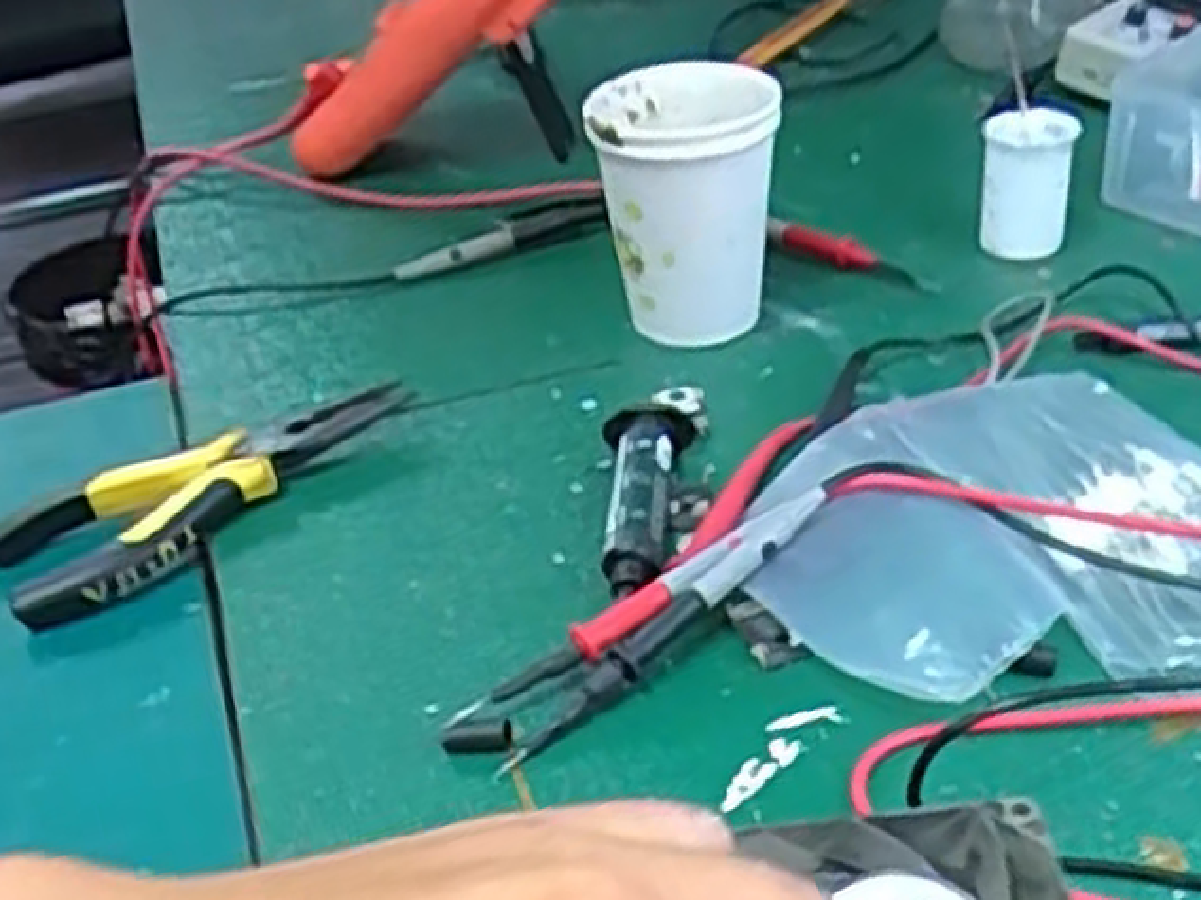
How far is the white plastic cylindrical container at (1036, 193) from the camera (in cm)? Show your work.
Endpoints: (1032, 107), (1026, 261)
Real span: about 6.5 cm
Span in pixels = sqrt((1032 - 1026)^2 + (261 - 107)^2) = 154 px
Focal length: about 1460 px
Depth = focal length * real span / span in pixels = 1460 * 6.5 / 154 = 61.6 cm
